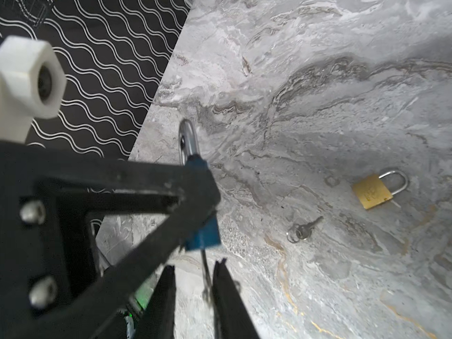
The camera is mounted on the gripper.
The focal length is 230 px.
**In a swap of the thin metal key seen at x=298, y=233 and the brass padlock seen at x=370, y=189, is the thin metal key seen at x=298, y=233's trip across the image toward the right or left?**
right

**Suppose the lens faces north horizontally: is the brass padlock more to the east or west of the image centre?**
east

